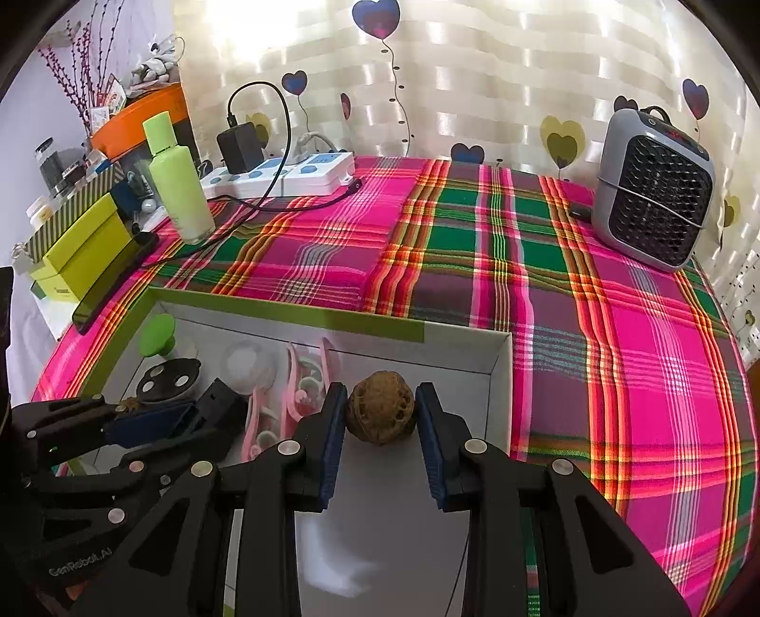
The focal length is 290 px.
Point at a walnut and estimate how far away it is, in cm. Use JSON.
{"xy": [380, 414], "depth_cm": 10.0}
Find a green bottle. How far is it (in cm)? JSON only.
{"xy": [178, 190], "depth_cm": 22.3}
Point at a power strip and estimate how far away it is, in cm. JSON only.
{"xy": [285, 176], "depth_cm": 28.7}
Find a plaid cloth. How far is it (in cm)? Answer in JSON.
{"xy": [475, 247], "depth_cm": 20.8}
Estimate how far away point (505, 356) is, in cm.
11.2
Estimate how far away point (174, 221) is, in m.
0.246
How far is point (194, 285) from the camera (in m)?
0.216
